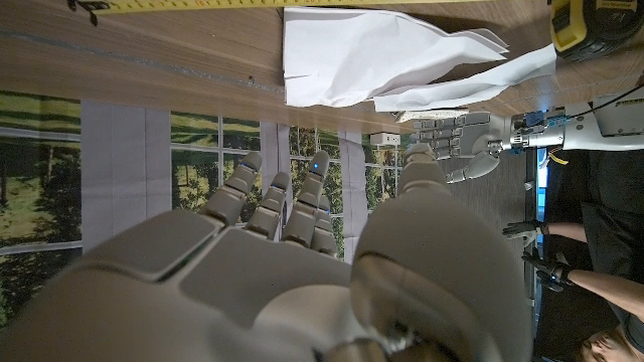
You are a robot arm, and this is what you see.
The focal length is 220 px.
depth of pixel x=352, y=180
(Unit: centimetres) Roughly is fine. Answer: 95
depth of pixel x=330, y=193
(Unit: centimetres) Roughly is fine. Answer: 87
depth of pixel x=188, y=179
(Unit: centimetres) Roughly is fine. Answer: 58
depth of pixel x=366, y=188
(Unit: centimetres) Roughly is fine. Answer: 101
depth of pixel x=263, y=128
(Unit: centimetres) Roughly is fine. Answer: 71
